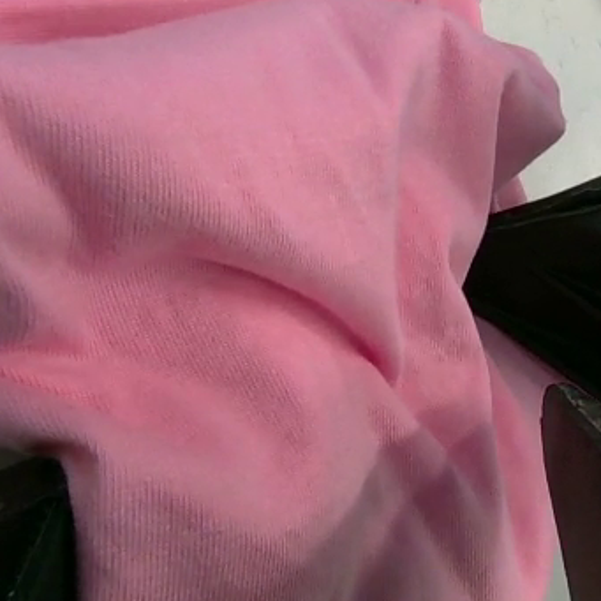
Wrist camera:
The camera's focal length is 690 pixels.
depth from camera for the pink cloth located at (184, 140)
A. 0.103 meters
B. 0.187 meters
A
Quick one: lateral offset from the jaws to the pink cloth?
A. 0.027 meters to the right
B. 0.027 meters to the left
B
